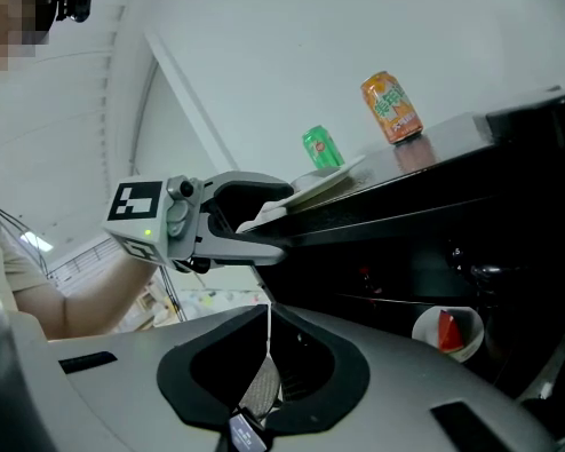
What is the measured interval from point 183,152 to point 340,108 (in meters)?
1.109

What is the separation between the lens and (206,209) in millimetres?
194

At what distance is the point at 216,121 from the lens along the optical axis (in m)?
0.655

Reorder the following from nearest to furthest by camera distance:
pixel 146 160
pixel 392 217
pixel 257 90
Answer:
1. pixel 392 217
2. pixel 257 90
3. pixel 146 160

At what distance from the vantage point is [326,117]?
17.69 inches

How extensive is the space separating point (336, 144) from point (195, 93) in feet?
2.355

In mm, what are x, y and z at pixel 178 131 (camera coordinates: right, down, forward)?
(-722, -673, 1002)

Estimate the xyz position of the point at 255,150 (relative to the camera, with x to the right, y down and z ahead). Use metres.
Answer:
(-0.100, -0.291, 0.625)

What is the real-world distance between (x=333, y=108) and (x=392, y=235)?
47.9 cm

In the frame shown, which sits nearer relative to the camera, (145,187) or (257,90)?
(145,187)

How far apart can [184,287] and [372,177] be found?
3.245m

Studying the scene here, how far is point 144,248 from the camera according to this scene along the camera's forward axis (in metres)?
0.139

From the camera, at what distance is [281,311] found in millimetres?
96

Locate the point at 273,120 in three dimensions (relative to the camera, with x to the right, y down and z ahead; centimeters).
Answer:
(-2.5, -35.8, 53.2)

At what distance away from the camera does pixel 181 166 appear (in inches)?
45.47

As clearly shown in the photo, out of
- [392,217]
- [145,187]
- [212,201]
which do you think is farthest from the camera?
[212,201]

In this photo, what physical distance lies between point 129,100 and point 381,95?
2.115 meters

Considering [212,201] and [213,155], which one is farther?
[213,155]

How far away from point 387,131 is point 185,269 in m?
0.354

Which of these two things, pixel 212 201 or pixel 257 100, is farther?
pixel 257 100

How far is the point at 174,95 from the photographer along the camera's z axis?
0.886m

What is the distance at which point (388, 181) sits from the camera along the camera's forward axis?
0.087 meters

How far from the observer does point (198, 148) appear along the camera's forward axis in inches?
37.93
